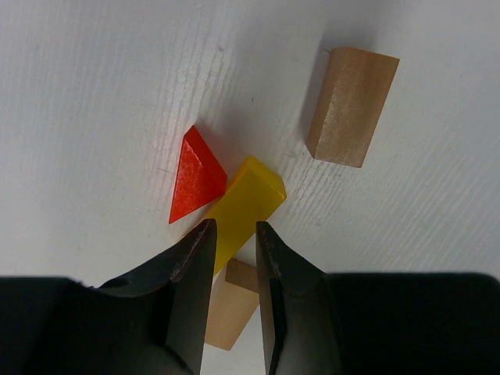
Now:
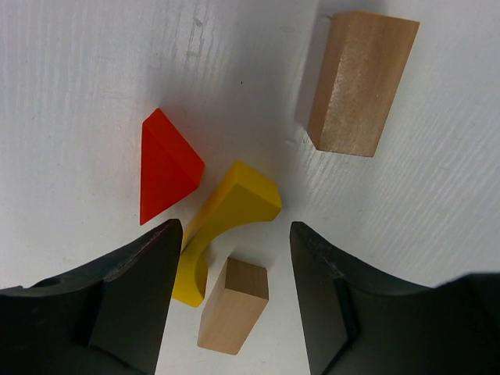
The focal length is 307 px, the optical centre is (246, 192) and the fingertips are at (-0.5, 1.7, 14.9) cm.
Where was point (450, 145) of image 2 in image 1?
[430, 165]
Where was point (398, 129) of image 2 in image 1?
[383, 147]
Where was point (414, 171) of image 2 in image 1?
[399, 186]
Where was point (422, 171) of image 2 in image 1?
[405, 186]
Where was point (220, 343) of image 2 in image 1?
[216, 337]
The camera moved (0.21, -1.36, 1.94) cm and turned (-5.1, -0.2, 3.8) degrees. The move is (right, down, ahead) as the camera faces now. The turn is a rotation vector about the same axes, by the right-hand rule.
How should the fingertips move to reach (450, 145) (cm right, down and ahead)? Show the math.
In image 1: (430, 165)
Lens distortion: small
Corrected for the turn = (430, 165) rotated by (5.1, 0.2, -3.8) degrees = (431, 125)
Parallax in y = 125 - 145 = -20 px
Pixels from centre = 125 - 192 = -67 px
Depth = (focal length * move down - pixels from centre * move ahead) / parallax = (307 * (-1.36) - (-67) * 1.94) / (-20) = (-417.52 - (-129.98)) / (-20) = -287.54 / (-20) = 14.4 cm
Right of the camera = (x - centre x) * depth / focal length = (450 - 246) * 14.4 / 307 = 9.6 cm
Down from the camera = (y - centre y) * depth / focal length = (145 - 192) * 14.4 / 307 = -2.2 cm
Offset = (right, down, depth) - fingertips = (9.6, -2.2, 14.4) - (-0.5, 1.7, 14.9) = (10.1, -3.9, -0.5) cm
Between the fingers? no
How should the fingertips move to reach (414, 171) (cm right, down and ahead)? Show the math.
In image 1: (399, 186)
Lens distortion: small
Corrected for the turn = (399, 186) rotated by (5.1, 0.2, -3.8) degrees = (400, 148)
Parallax in y = 148 - 171 = -23 px
Pixels from centre = 148 - 192 = -44 px
Depth = (focal length * move down - pixels from centre * move ahead) / parallax = (307 * (-1.36) - (-44) * 1.94) / (-23) = (-417.52 - (-85.36)) / (-23) = -332.16 / (-23) = 14.4 cm
Right of the camera = (x - centre x) * depth / focal length = (414 - 246) * 14.4 / 307 = 7.9 cm
Down from the camera = (y - centre y) * depth / focal length = (171 - 192) * 14.4 / 307 = -1.0 cm
Offset = (right, down, depth) - fingertips = (7.9, -1.0, 14.4) - (-0.5, 1.7, 14.9) = (8.4, -2.7, -0.5) cm
Between the fingers? no
